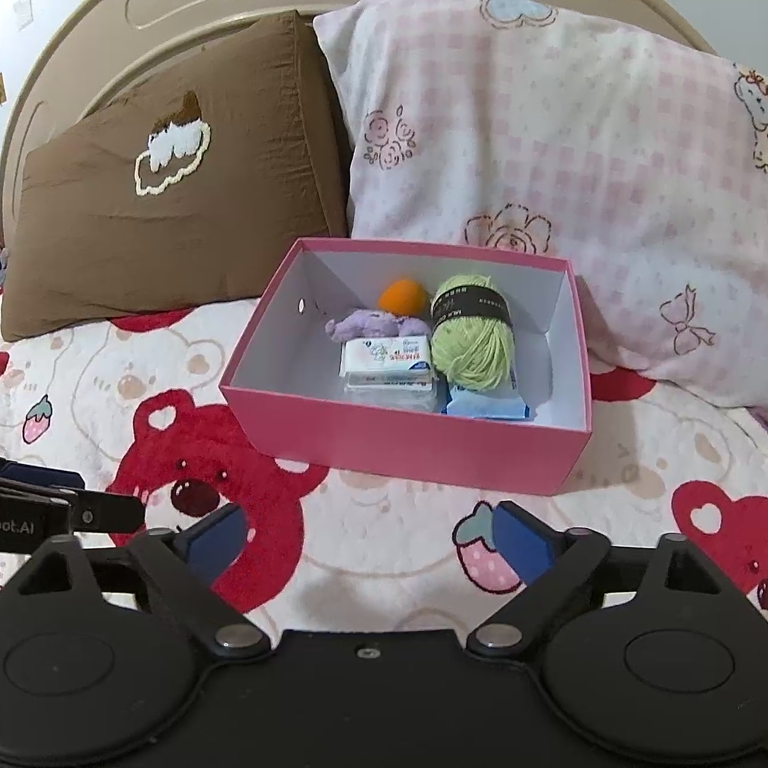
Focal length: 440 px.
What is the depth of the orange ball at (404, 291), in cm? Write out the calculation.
Physical size ~ 4.1 cm
Opposite edges: (399, 316), (407, 278)
Size in pixels = sqrt((407 - 399)**2 + (316 - 278)**2) = 39 px
Depth = focal length * physical size / size in pixels = 440 * 4.1 / 39 = 46.3 cm
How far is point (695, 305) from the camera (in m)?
0.347
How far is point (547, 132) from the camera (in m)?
0.336
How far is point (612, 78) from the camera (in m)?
0.275
